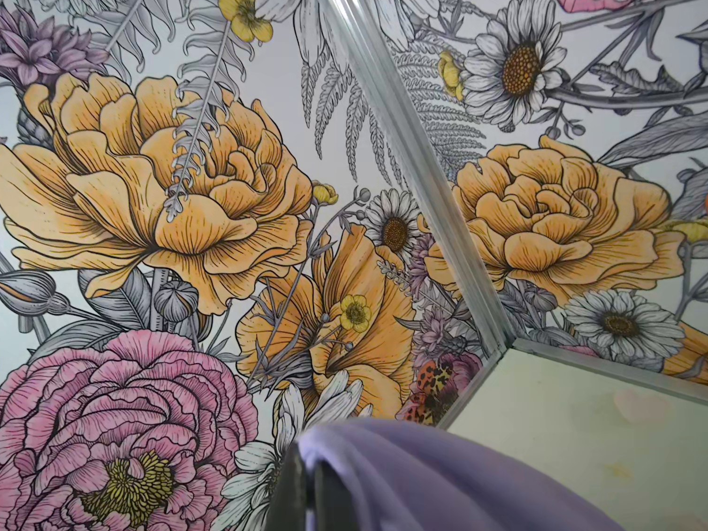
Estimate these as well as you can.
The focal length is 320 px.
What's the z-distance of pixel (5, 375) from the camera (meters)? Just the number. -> 0.28
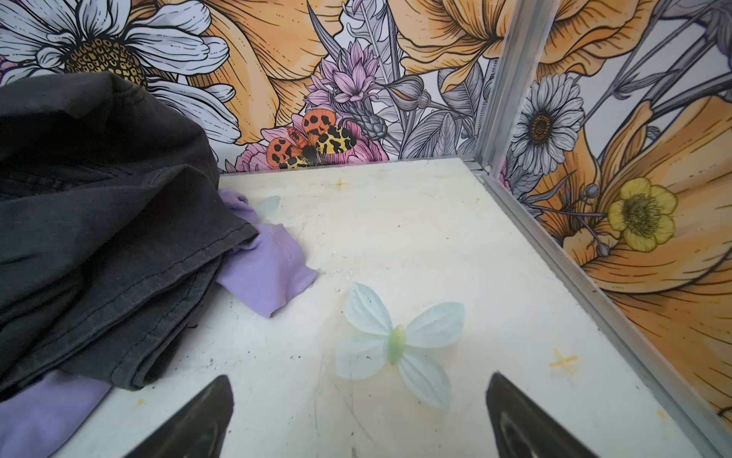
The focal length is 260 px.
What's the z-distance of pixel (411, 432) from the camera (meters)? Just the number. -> 0.16
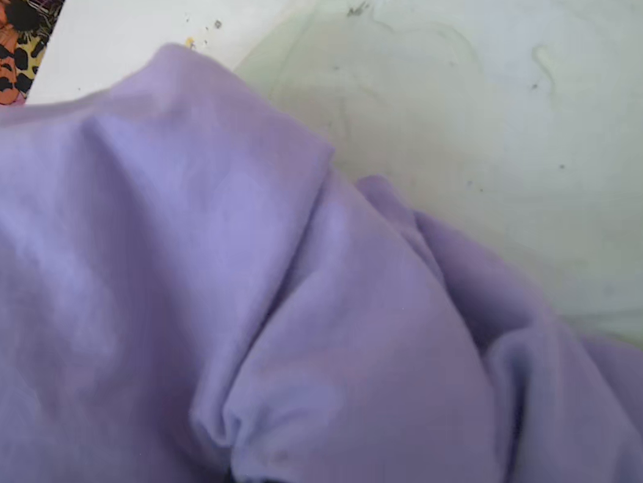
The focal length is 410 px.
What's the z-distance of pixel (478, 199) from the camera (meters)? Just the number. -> 0.14
